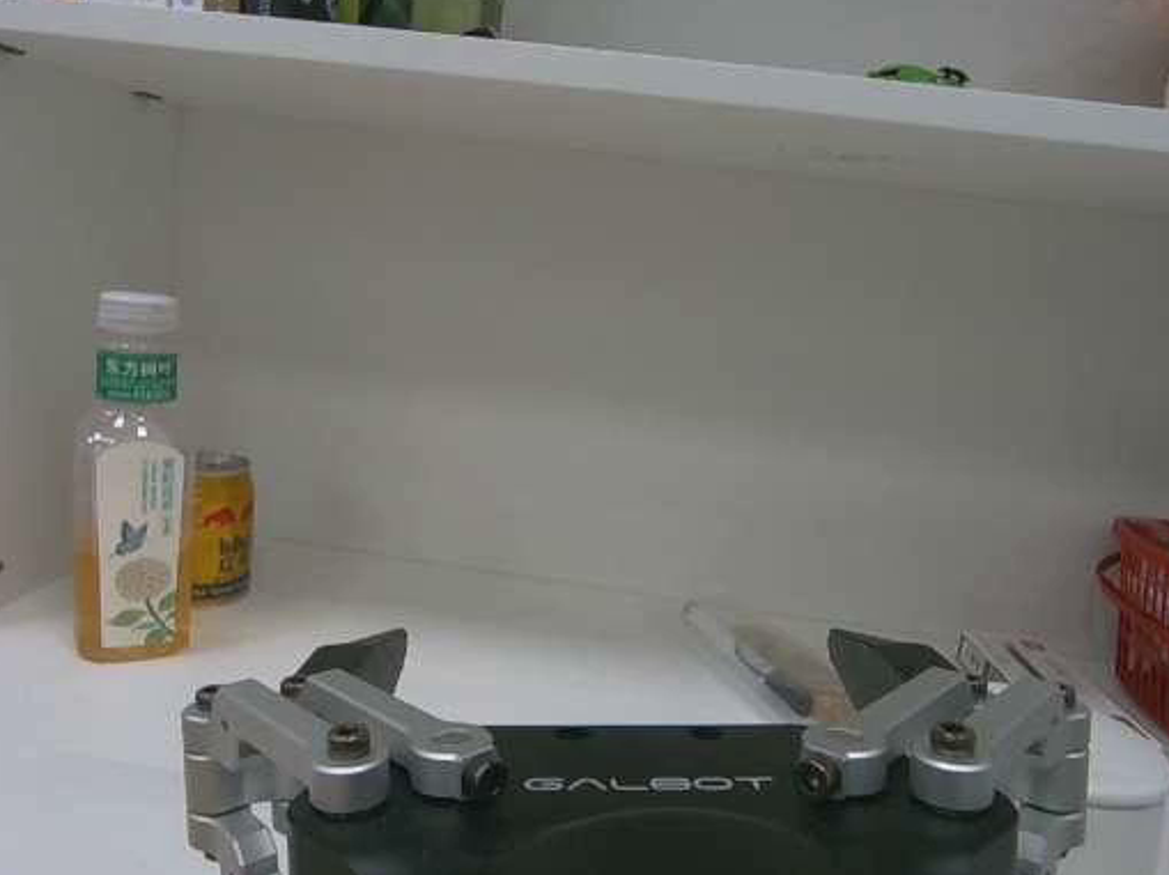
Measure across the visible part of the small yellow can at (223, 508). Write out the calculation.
Actual span ≈ 9.7 cm
Edges: (220, 601), (225, 454)
Apparent span = √((225 − 220)² + (601 − 454)²) = 147 px
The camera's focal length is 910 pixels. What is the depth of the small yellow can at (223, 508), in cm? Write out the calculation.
Depth = focal length × actual span / apparent span = 910 × 9.7 / 147 = 60.0 cm
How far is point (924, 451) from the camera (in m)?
0.664
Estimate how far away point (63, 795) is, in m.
0.370
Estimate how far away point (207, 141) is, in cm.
67.4
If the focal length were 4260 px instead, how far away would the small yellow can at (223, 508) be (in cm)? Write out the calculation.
Depth = focal length × actual span / apparent span = 4260 × 9.7 / 147 = 281.1 cm
